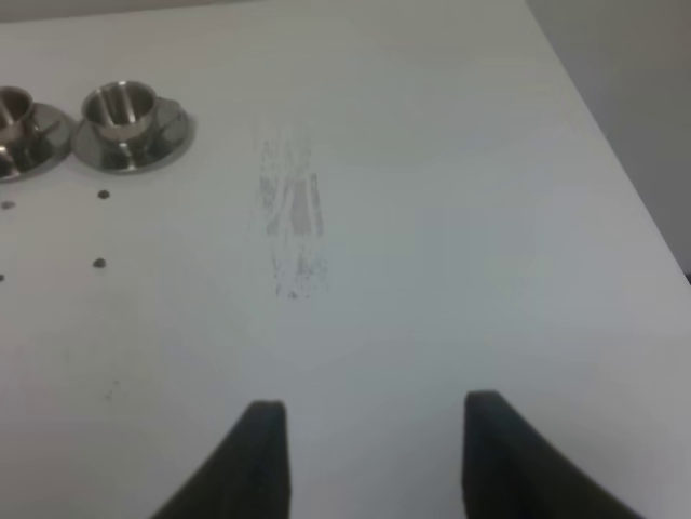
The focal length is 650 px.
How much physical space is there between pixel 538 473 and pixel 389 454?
0.949ft

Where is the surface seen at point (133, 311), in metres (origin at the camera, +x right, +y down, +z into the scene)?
(-0.138, 0.032, 0.431)

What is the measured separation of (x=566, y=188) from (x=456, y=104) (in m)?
0.131

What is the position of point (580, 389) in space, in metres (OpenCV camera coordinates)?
(0.142, 0.075, 0.392)

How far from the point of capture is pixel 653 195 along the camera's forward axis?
779 millimetres

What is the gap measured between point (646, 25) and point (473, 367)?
0.423 meters

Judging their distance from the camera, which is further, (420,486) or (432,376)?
(432,376)

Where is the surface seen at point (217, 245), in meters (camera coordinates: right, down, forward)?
(-0.090, -0.013, 0.468)

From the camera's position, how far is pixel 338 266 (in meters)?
0.455

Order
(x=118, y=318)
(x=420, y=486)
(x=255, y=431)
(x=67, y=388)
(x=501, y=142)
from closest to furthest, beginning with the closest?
(x=255, y=431), (x=420, y=486), (x=67, y=388), (x=118, y=318), (x=501, y=142)

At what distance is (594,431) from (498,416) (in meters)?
0.303

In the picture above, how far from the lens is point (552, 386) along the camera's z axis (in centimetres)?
39.3

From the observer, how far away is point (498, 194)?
0.501m

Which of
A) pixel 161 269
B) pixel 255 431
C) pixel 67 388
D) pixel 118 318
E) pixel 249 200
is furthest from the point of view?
pixel 249 200

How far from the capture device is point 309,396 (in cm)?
38.9

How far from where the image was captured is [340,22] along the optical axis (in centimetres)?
66.4

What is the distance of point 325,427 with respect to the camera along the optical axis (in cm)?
37.6

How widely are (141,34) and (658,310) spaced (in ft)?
1.744

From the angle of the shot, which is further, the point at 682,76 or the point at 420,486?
the point at 682,76

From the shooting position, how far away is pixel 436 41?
0.638 meters

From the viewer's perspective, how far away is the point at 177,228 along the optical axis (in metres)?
0.480

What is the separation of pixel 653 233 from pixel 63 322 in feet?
1.351

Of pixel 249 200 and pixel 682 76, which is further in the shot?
pixel 682 76
